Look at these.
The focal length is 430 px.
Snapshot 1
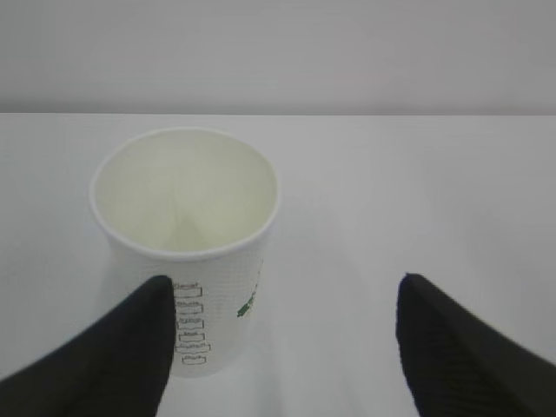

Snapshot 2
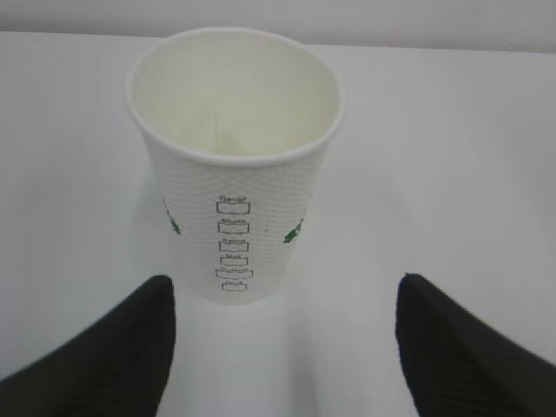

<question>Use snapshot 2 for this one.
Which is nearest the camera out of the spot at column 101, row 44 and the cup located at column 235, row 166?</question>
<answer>the cup located at column 235, row 166</answer>
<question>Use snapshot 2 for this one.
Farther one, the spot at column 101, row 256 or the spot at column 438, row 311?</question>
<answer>the spot at column 101, row 256</answer>
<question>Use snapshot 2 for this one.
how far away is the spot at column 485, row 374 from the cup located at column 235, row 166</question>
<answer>approximately 8.7 centimetres</answer>
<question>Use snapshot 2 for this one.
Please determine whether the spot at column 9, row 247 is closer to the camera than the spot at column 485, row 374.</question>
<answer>nope</answer>
